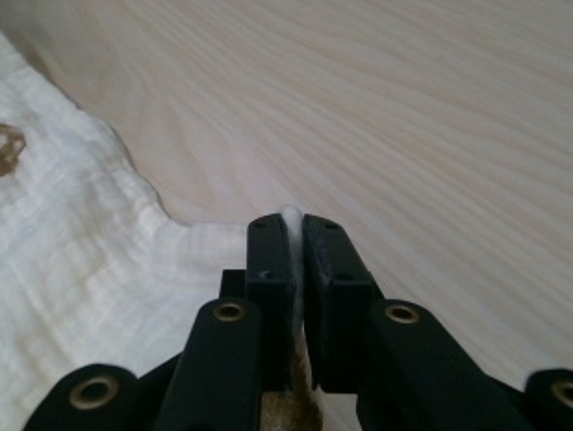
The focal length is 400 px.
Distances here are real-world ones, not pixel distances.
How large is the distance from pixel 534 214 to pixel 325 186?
8.5 centimetres

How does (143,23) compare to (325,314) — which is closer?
(325,314)

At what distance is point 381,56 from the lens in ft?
0.737

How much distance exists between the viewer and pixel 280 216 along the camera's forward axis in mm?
104

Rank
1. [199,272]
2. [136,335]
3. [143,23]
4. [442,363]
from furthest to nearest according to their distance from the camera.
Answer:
[143,23], [199,272], [136,335], [442,363]

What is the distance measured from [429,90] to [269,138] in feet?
0.284

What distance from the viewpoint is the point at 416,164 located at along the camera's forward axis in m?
0.186

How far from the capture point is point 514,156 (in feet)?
0.617

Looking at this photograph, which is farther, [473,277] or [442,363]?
[473,277]

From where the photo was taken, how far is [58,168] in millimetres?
179

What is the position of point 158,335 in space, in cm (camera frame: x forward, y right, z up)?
(11.7, -3.8, -3.6)

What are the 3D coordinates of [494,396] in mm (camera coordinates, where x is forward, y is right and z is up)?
(52, 26, -23)

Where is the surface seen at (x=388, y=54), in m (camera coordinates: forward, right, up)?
(0.226, 0.055, 0.088)

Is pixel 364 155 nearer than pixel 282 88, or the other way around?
pixel 364 155

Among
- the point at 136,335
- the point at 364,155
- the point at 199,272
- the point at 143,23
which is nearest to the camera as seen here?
the point at 136,335

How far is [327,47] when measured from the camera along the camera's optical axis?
22.9 centimetres

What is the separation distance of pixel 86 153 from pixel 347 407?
0.514 feet

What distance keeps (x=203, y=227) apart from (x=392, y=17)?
17.5cm

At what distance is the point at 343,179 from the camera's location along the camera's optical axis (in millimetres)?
180

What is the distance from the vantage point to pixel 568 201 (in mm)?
176

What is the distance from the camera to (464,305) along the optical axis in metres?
0.151

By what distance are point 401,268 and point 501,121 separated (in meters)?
0.096

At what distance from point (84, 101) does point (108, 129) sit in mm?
29
